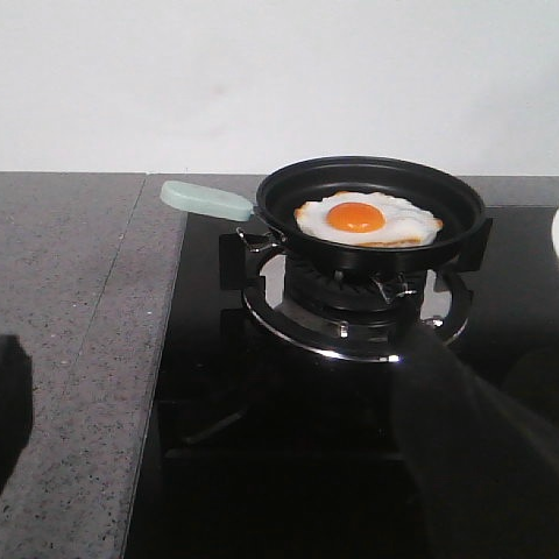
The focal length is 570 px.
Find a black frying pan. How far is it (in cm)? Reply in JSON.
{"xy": [439, 192], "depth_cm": 46.2}
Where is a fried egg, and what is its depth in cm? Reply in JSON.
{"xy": [346, 218], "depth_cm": 42.8}
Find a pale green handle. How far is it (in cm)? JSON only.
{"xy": [196, 198], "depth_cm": 36.6}
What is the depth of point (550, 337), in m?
0.423
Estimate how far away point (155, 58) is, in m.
0.640
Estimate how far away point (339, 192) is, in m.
0.500
